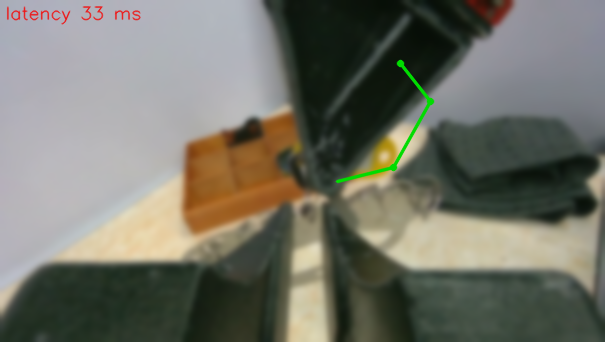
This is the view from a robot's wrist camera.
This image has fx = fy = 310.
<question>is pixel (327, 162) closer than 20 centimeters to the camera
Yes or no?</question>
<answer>Yes</answer>
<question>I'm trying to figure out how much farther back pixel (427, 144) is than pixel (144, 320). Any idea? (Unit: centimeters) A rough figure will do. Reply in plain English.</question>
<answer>The distance from the camera to pixel (427, 144) exceeds that to pixel (144, 320) by 53 centimeters.</answer>
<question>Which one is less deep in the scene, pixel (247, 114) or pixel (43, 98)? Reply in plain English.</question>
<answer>Depth-wise, of pixel (247, 114) and pixel (43, 98), the nearer is pixel (43, 98).</answer>
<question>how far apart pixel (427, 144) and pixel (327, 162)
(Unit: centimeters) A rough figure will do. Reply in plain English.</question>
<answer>Between pixel (427, 144) and pixel (327, 162), the distance is 48 centimeters.</answer>
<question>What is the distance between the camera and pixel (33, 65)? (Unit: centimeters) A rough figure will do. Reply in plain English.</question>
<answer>In this image, the depth of pixel (33, 65) is roughly 48 centimeters.</answer>
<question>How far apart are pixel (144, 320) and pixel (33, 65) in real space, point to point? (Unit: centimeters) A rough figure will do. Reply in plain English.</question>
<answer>From pixel (144, 320) to pixel (33, 65) it is 64 centimeters.</answer>
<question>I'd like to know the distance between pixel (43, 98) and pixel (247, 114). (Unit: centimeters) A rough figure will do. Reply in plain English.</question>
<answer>Taking depth into account, pixel (43, 98) and pixel (247, 114) are 43 centimeters apart.</answer>
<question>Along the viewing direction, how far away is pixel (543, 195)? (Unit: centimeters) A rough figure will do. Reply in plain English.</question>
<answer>The z-distance from the camera to pixel (543, 195) is 43 centimeters.</answer>
